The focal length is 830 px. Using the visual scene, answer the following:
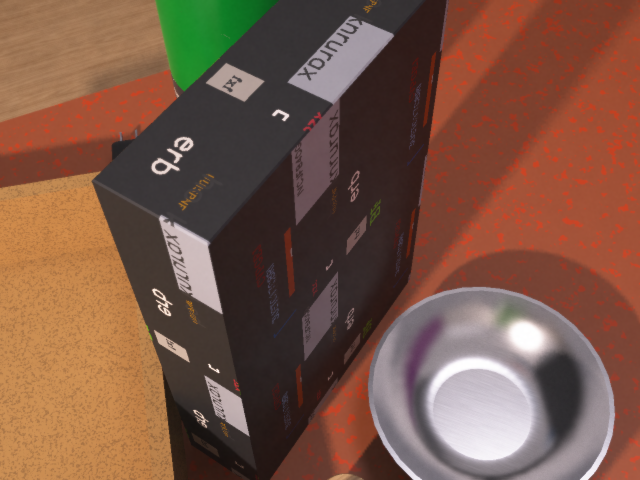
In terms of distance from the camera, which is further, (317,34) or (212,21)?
(212,21)

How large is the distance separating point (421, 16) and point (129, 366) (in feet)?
1.062

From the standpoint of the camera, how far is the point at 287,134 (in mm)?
330

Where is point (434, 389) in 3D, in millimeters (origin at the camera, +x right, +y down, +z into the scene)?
(77, 101, 559)

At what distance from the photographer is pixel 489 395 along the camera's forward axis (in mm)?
556

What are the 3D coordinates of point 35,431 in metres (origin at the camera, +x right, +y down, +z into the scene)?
(-0.188, 0.126, 0.547)

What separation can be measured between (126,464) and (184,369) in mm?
141

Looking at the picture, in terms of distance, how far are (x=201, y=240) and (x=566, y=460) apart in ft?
1.052

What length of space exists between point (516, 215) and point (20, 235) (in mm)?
374

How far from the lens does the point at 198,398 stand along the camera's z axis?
453 mm

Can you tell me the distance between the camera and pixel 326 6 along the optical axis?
0.375 m

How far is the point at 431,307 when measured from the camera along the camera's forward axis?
562mm

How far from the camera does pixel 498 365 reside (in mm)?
569

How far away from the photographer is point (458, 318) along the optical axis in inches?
22.46

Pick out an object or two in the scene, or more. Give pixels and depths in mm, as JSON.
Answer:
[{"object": "bowl", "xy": [490, 390], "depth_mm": 558}]

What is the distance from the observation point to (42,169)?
2.234ft

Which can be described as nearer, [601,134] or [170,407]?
[170,407]

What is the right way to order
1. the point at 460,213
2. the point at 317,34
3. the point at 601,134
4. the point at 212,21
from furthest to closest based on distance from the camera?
the point at 601,134, the point at 460,213, the point at 212,21, the point at 317,34
